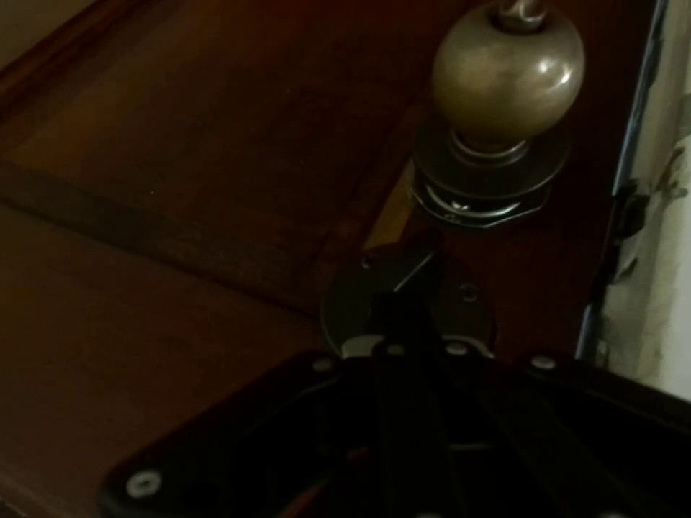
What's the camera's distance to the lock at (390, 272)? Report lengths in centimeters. 20.3
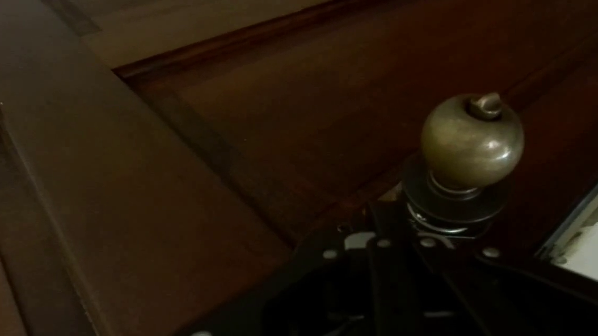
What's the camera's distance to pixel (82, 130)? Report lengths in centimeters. 31.6
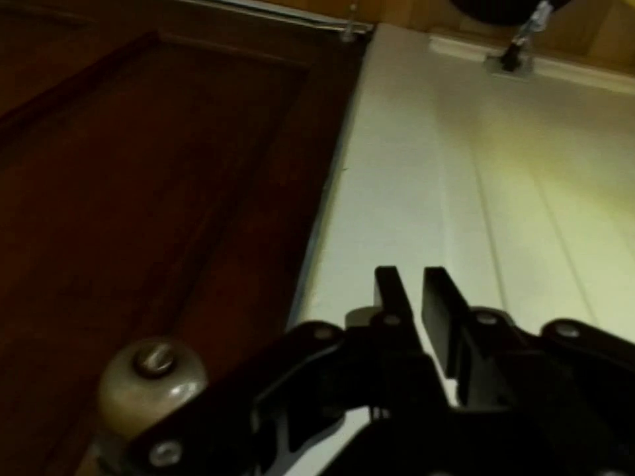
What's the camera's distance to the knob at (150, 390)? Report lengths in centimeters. 23.7
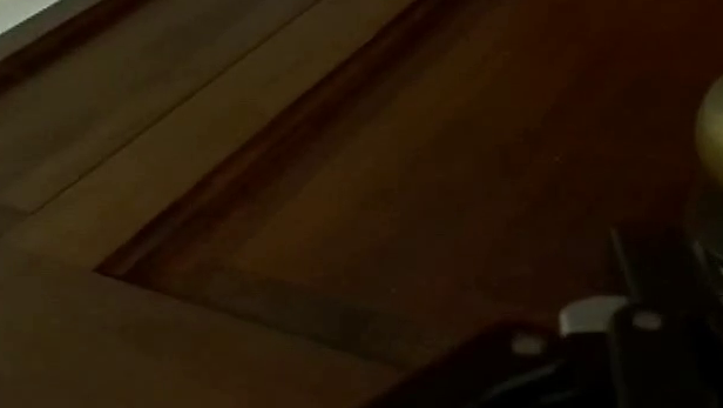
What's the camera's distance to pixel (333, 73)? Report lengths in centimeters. 57.9
